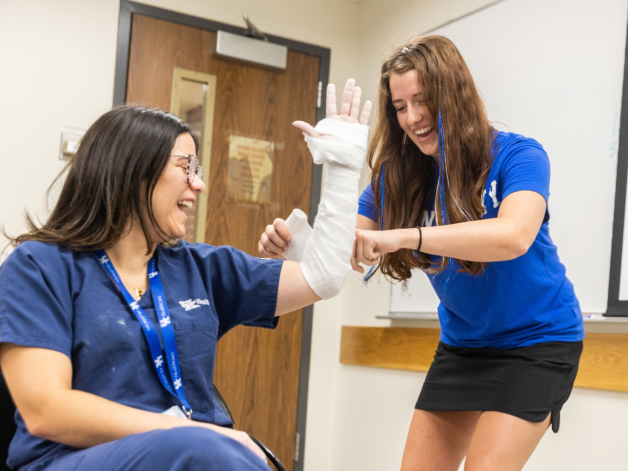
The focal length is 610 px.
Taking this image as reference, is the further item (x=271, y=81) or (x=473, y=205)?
(x=271, y=81)

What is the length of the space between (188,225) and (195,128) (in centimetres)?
52

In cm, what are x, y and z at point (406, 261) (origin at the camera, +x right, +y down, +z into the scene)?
(24, 7, 159)

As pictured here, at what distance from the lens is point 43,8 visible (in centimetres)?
294

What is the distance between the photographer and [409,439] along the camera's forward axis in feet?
5.25

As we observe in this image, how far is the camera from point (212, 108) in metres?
3.30

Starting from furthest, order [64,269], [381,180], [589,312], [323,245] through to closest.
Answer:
[589,312]
[381,180]
[323,245]
[64,269]

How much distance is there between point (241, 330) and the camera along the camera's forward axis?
3.31 m

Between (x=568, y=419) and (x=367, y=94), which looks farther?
(x=367, y=94)

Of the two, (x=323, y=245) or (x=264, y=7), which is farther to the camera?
(x=264, y=7)

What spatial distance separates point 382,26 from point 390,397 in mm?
2063

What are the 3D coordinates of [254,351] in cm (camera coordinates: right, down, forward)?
(-32, 63, 333)

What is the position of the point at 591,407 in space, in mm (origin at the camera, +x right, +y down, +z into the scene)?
(951, 588, 2102)

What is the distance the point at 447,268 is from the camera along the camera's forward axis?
1508 millimetres

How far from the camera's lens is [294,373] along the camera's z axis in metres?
3.44

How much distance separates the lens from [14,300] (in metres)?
1.01

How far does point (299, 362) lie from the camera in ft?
11.4

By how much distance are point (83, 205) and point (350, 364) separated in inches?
96.3

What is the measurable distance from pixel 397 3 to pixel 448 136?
2.22 metres

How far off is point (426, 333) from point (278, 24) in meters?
1.93

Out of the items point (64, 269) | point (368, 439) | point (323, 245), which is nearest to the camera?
point (64, 269)

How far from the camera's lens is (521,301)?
4.70ft

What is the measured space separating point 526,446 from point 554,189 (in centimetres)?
124
